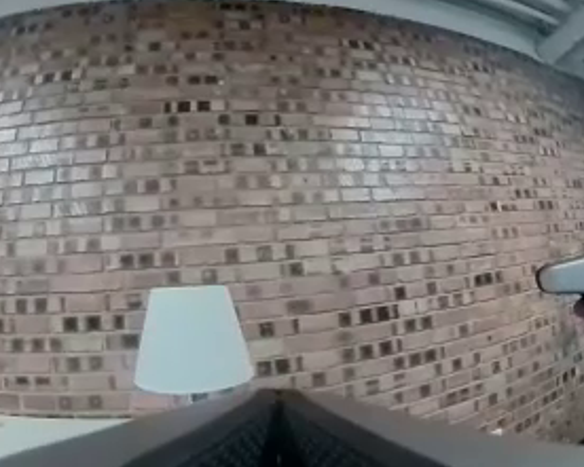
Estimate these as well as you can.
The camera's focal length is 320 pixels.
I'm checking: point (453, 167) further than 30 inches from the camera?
yes
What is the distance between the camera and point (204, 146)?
approximately 1.045 meters
